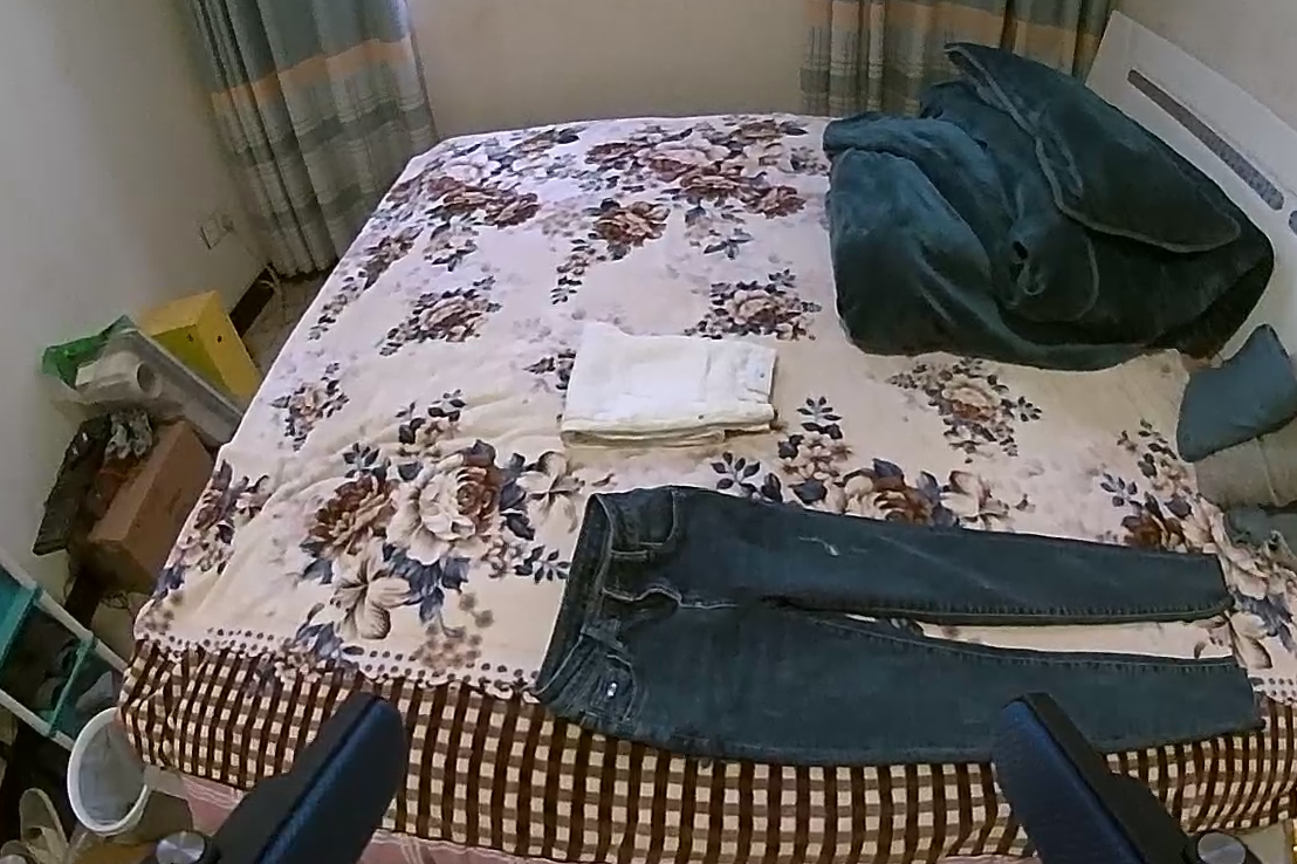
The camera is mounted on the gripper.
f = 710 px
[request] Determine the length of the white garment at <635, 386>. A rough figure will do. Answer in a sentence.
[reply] Taking its longest dimension, the white garment at <635, 386> measures about 11 inches.
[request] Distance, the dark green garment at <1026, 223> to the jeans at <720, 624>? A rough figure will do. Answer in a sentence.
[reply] The dark green garment at <1026, 223> and the jeans at <720, 624> are 28 inches apart.
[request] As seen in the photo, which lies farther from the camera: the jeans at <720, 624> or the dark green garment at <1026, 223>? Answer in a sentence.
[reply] Of the jeans at <720, 624> and the dark green garment at <1026, 223>, the one farther from the camera is the dark green garment.
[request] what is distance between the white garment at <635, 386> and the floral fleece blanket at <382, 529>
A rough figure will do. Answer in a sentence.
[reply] The 3D distance between the white garment at <635, 386> and the floral fleece blanket at <382, 529> comes to 15 inches.
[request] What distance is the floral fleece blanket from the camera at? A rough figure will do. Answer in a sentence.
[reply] Measured from the camera, the floral fleece blanket is 34 inches away.
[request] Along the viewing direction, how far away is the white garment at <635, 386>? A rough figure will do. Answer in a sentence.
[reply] The image puts the white garment at <635, 386> at a depth of 38 inches.
